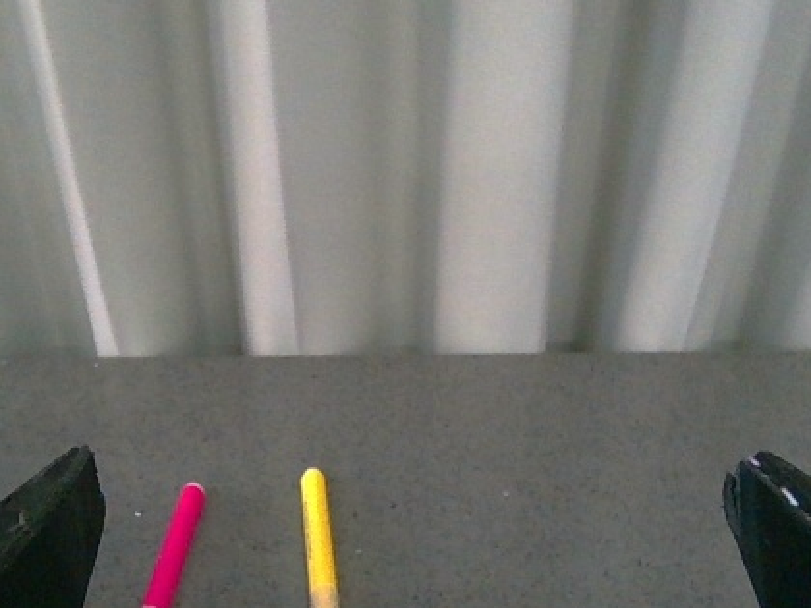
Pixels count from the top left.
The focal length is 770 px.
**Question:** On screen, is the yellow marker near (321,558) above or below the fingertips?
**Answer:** below

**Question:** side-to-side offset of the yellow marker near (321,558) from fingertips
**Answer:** left: 2.0 cm

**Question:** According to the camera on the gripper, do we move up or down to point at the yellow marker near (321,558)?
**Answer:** down

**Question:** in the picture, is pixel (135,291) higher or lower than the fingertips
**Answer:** higher

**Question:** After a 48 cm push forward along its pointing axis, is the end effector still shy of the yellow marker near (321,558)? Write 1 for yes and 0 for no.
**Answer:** 0

